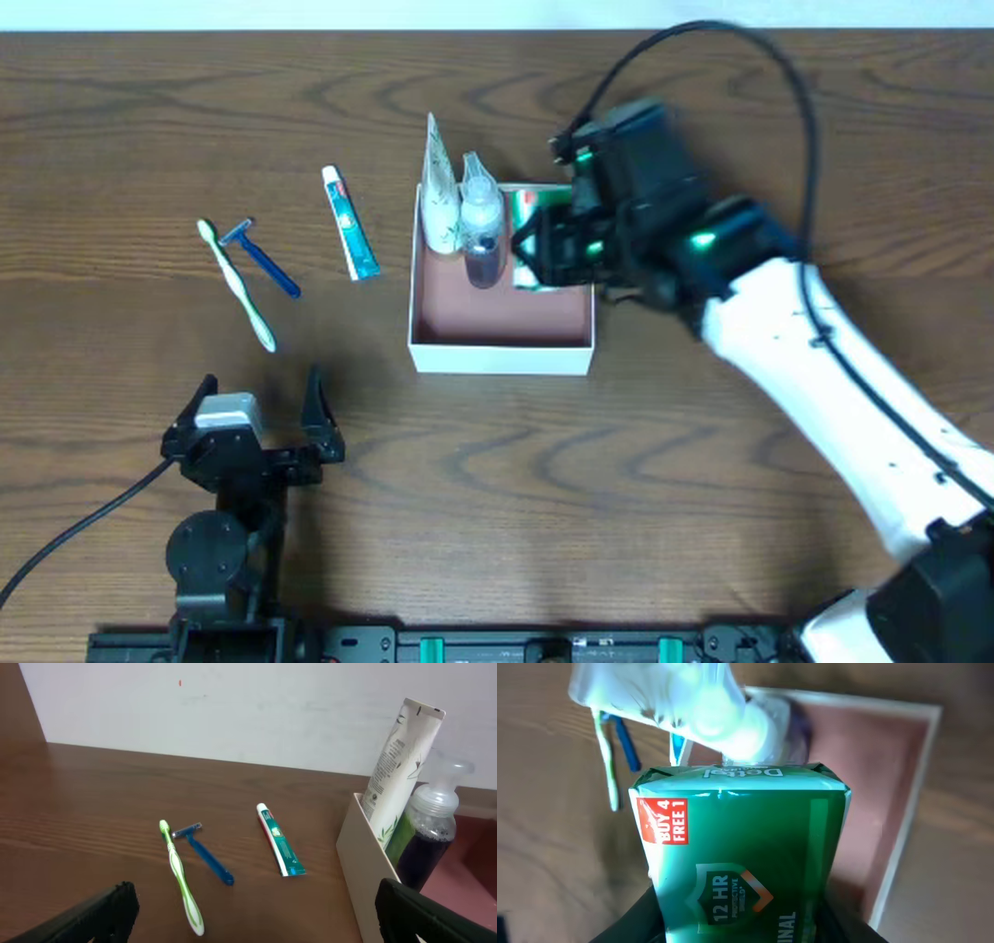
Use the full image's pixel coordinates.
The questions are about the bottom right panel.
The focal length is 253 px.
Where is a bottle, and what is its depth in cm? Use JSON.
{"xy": [738, 730], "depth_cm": 16.8}
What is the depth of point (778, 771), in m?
0.071
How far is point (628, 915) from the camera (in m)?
0.063
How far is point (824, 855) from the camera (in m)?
0.065
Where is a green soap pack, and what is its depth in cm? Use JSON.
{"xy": [745, 849], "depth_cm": 6.4}
